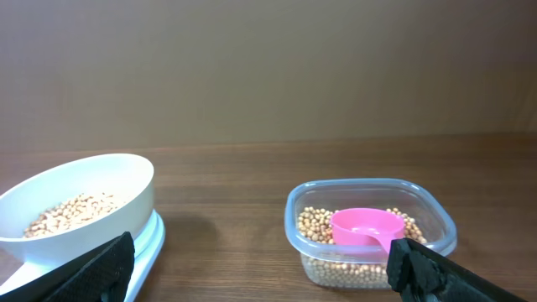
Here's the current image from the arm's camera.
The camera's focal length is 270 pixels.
> In this image, how far are the gripper's fingertips from the scale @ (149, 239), in cm? Answer in JSON.
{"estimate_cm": 28}
> In this image, how far are the gripper's fingertips from the bowl @ (111, 173), in cm? Answer in JSON.
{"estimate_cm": 36}
> In this image, how far are the gripper's fingertips from the pink scoop, in cm? Answer in JSON.
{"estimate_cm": 25}
